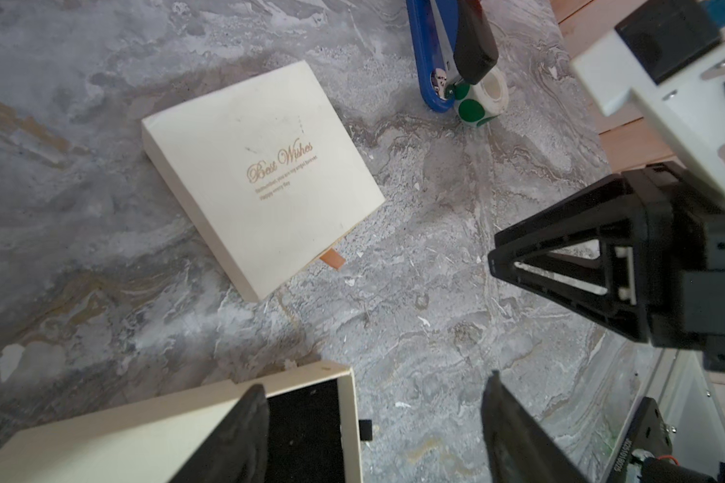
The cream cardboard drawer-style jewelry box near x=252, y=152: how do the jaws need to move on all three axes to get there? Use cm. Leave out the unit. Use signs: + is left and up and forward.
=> (6.1, 3.8, 9.4)
